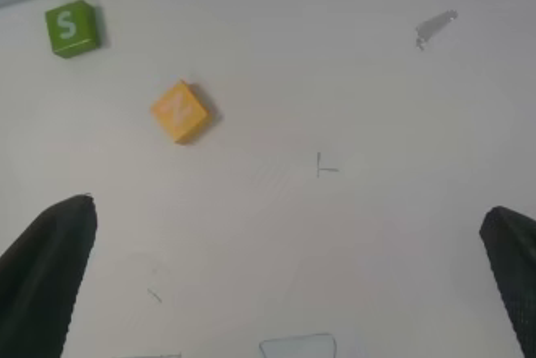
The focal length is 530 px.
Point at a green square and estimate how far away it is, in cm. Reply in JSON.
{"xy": [68, 18], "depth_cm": 35.3}
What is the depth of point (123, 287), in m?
0.38
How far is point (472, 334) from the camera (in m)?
0.33
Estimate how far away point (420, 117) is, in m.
0.33
